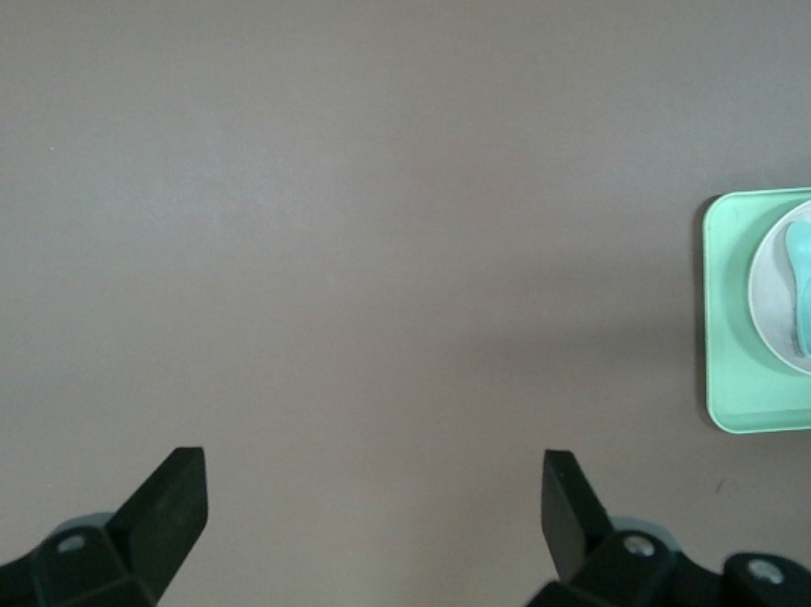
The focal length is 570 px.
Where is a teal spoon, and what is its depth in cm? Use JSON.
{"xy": [804, 242], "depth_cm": 60.2}
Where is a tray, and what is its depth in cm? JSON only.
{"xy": [757, 394], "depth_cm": 62.8}
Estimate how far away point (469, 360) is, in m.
0.628
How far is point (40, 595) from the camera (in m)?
0.093
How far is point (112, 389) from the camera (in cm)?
62.9
